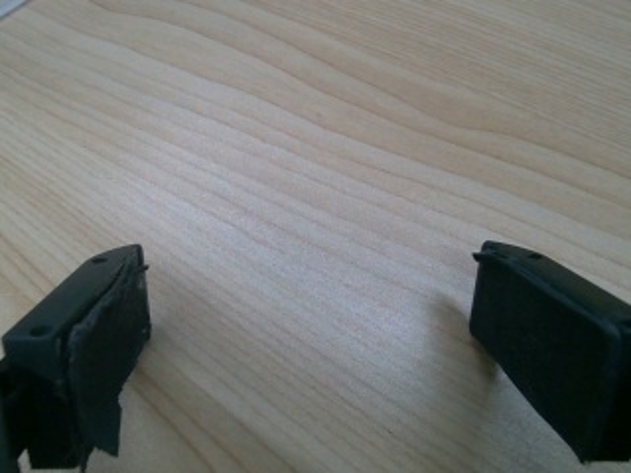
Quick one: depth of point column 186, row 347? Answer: 100 mm.
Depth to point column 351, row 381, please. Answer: 100 mm.
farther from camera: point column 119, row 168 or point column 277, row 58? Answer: Point column 277, row 58.
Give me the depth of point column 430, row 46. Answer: 158 mm.
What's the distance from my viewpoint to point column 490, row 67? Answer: 155 mm.
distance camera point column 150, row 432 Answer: 91 mm.
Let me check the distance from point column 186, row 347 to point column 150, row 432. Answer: 20 mm.
